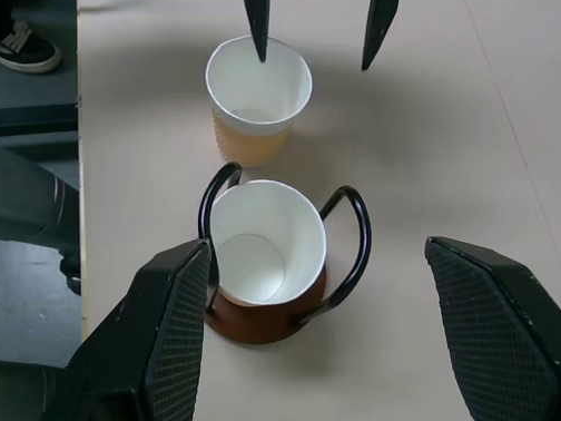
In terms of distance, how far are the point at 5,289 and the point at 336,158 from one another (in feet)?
2.984

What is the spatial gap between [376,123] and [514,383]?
14.08 inches

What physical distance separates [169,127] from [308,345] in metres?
0.215

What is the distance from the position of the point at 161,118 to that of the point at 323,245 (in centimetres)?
20.9

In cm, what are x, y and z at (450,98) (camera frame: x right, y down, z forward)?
(16.7, -11.0, 43.4)

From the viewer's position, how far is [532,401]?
0.215 feet

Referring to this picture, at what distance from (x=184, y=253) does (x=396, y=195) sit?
32.2 cm

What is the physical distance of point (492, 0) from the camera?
1.595ft

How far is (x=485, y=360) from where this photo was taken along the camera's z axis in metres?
0.078

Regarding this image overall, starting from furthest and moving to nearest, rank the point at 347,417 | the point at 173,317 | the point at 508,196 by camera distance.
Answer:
the point at 508,196 → the point at 347,417 → the point at 173,317

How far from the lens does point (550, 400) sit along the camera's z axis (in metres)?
0.062

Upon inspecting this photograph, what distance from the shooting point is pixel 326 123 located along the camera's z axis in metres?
0.396

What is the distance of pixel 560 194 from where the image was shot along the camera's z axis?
420 millimetres

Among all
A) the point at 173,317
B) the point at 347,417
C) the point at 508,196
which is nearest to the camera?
the point at 173,317

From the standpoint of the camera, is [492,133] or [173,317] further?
[492,133]

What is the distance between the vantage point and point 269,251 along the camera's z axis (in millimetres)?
334

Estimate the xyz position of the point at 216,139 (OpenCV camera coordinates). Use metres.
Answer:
(-0.055, -0.061, 0.381)

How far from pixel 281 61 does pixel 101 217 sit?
0.604 ft

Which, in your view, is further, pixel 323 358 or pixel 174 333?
pixel 323 358

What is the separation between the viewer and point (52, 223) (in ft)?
1.697

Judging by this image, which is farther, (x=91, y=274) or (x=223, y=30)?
(x=223, y=30)

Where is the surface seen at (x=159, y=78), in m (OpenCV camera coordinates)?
(-0.109, -0.119, 0.394)

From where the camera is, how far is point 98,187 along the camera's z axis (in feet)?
1.162
